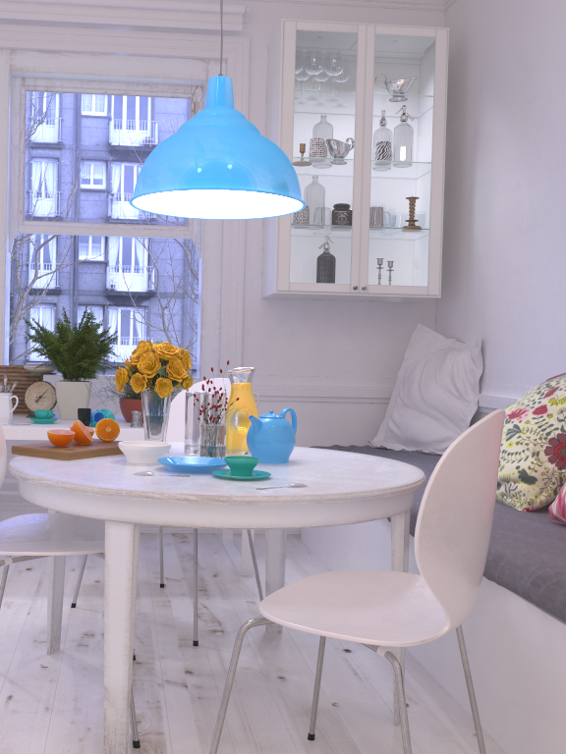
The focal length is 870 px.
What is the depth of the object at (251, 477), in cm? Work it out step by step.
Edge pixels: (212, 473), (270, 476)
Actual size ≈ 14.4 cm
Apparent size = √((270 − 212)² + (476 − 473)²) = 58 px
Distance = focal length × actual size / apparent size = 870 × 14.4 / 58 = 216.0 cm
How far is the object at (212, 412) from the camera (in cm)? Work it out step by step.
Edge pixels: (209, 377), (209, 457)
Actual size ≈ 22.3 cm
Apparent size = 457 − 377 = 80 px
Distance = focal length × actual size / apparent size = 870 × 22.3 / 80 = 242.5 cm
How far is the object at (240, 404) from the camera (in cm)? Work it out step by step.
Edge pixels: (241, 366), (241, 453)
Actual size ≈ 26.6 cm
Apparent size = 453 − 366 = 87 px
Distance = focal length × actual size / apparent size = 870 × 26.6 / 87 = 266.0 cm
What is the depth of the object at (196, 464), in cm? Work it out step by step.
Edge pixels: (159, 463), (226, 464)
Actual size ≈ 17.6 cm
Apparent size = √((226 − 159)² + (464 − 463)²) = 67 px
Distance = focal length × actual size / apparent size = 870 × 17.6 / 67 = 228.5 cm
